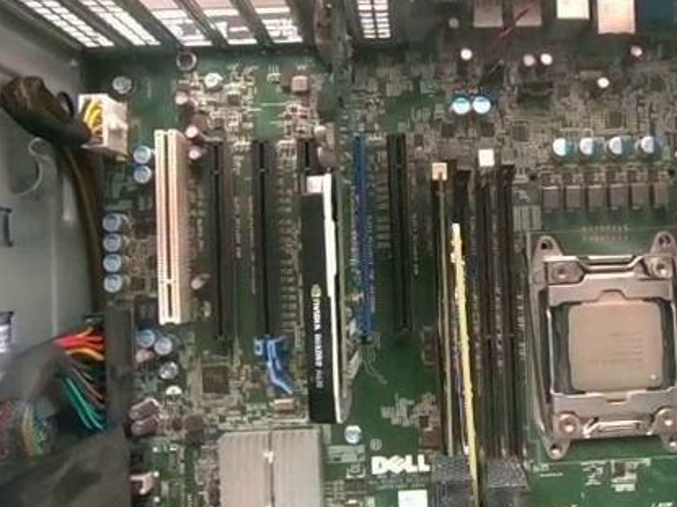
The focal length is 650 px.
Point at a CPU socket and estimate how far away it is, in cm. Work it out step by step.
Location: (609, 315)
Endpoints: (612, 257), (615, 436)
Size in pixels = sqrt((615 - 612)**2 + (436 - 257)**2) = 179 px
True size ~ 8.2 cm
Depth = focal length * true size / size in pixels = 650 * 8.2 / 179 = 29.8 cm
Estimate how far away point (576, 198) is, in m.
0.298
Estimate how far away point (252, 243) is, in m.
0.297
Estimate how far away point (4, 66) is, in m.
0.237
